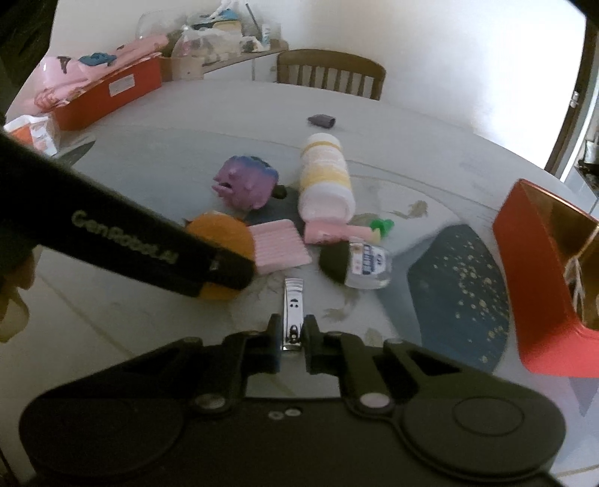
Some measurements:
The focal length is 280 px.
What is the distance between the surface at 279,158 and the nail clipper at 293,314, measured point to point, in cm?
Approximately 22.4 centimeters.
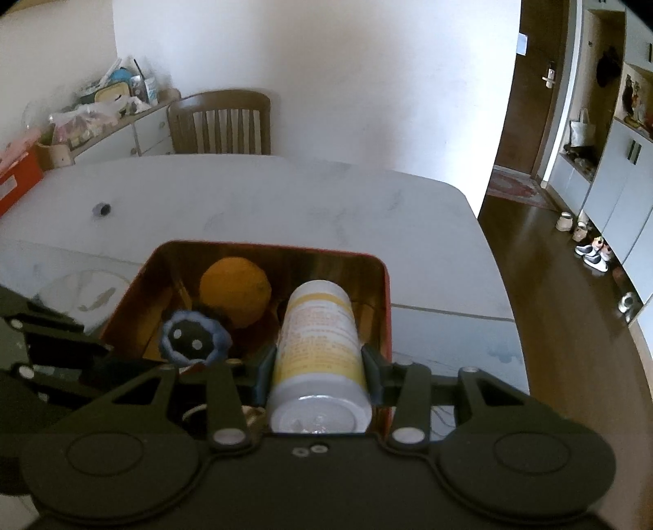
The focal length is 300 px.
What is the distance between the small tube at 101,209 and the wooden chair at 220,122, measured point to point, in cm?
Approximately 83.7 centimeters.
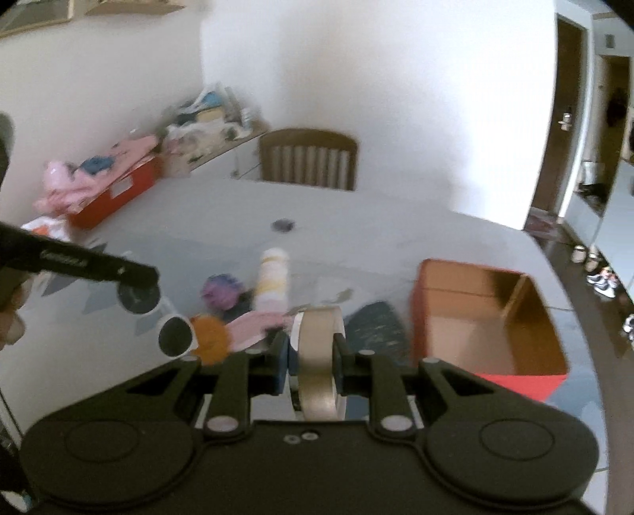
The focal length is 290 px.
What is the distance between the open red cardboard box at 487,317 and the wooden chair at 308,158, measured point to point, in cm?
Approximately 109.5 centimeters.
